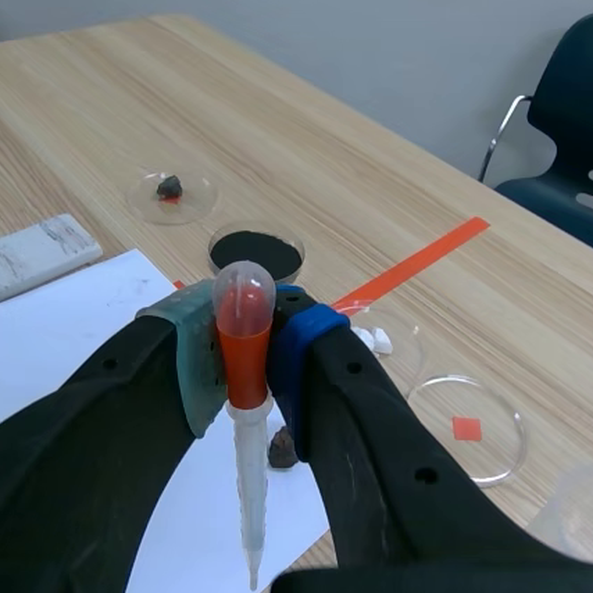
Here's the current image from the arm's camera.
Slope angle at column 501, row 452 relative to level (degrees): 0°
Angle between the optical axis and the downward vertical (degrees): 45°
